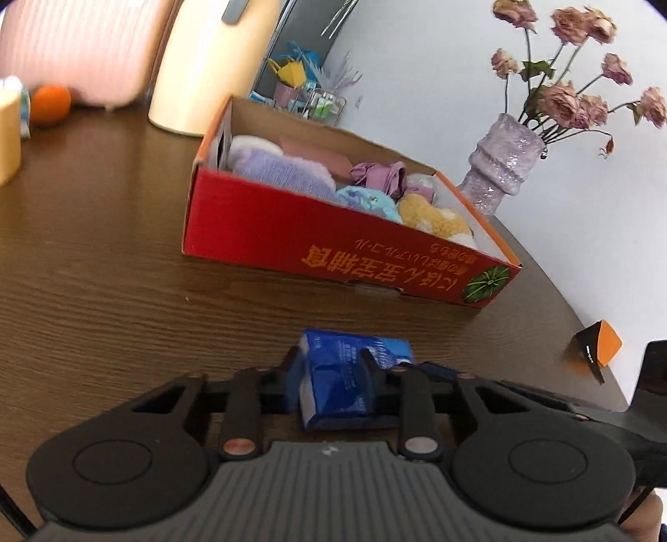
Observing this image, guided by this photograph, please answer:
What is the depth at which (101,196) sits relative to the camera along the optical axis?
0.20 metres

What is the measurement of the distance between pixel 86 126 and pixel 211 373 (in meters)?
0.36

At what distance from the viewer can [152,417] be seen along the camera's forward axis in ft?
0.20

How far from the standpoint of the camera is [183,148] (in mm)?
317

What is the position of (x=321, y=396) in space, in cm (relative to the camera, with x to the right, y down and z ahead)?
(-0.5, 5.3, 13.3)

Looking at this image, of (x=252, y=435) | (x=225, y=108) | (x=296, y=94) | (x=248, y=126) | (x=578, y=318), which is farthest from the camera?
(x=296, y=94)

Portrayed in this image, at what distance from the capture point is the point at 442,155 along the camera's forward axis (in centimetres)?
105.2

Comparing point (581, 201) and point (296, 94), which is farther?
point (296, 94)

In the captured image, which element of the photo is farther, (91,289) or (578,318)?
(578,318)

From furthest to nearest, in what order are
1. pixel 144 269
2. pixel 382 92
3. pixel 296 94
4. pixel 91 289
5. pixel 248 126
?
pixel 296 94 > pixel 382 92 > pixel 248 126 > pixel 144 269 > pixel 91 289

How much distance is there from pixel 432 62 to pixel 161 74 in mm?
1301

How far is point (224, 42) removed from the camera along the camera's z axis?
27.5 cm

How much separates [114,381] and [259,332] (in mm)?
93

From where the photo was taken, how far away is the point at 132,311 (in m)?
0.15

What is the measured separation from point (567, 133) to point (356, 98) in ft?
4.79

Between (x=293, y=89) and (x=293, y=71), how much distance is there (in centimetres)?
25.5

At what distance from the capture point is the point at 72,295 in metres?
0.14

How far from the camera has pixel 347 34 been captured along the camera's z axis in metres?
2.06

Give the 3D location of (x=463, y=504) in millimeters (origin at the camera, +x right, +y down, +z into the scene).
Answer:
(23, 39, 39)

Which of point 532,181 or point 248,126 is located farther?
point 532,181

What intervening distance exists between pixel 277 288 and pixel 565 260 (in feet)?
2.35

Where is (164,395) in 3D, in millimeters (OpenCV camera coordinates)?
(-49, 35, 78)

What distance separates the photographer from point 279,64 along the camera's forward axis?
225.2 centimetres
